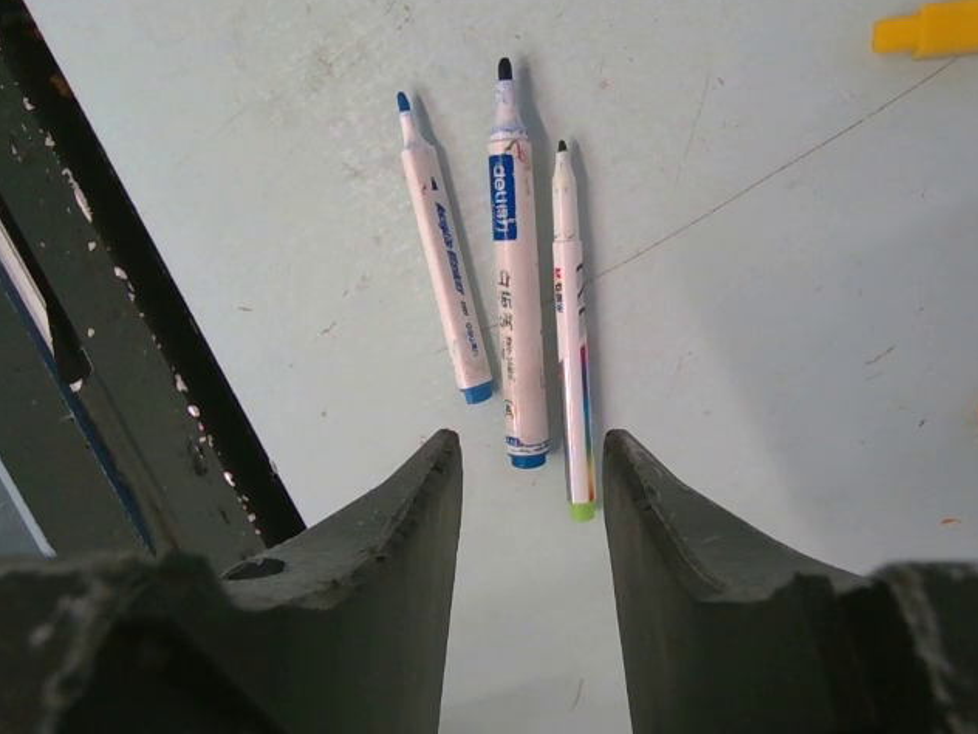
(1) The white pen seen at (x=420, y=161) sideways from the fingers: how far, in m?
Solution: Left: 0.038 m
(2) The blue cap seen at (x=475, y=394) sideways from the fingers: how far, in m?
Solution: Left: 0.020 m
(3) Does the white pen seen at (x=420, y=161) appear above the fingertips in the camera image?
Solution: Yes
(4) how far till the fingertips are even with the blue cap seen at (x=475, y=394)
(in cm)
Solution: 6.4 cm
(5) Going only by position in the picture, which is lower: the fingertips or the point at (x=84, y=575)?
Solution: The point at (x=84, y=575)
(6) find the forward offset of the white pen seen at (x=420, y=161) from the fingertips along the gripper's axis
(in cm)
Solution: 11.9 cm
